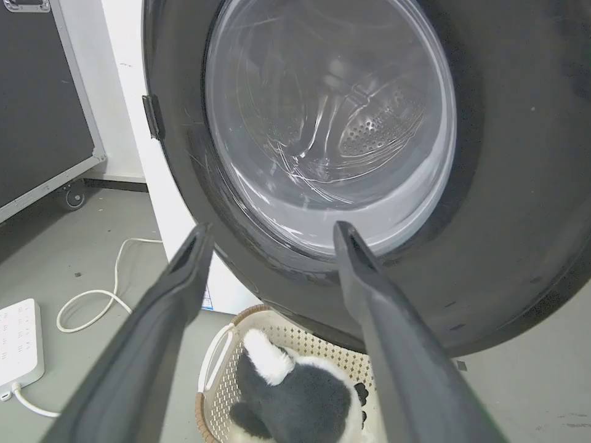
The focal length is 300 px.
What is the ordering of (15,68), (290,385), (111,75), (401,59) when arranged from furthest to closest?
(111,75) > (15,68) > (290,385) > (401,59)

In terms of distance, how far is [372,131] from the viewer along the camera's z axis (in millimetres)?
430

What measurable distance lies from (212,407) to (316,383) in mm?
156

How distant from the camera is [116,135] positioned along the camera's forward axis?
112.1 centimetres

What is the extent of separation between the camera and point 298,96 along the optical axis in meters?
0.43

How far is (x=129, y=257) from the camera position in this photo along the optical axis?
884mm

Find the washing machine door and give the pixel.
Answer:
(537, 184)

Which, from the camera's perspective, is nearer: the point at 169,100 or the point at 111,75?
the point at 169,100

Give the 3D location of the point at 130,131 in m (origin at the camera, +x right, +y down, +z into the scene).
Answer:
(-0.635, -0.345, 1.104)

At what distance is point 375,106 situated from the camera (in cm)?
41.5

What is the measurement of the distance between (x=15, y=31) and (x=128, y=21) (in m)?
0.79

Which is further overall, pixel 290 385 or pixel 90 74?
pixel 90 74

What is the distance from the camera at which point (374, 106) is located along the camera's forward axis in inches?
16.34

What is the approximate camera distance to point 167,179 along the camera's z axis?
1.645 feet

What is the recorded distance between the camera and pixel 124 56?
403mm

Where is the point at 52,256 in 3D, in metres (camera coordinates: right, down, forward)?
(-0.768, 0.113, 0.895)

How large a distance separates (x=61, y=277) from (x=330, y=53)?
91.5cm

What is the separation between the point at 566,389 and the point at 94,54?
5.115ft
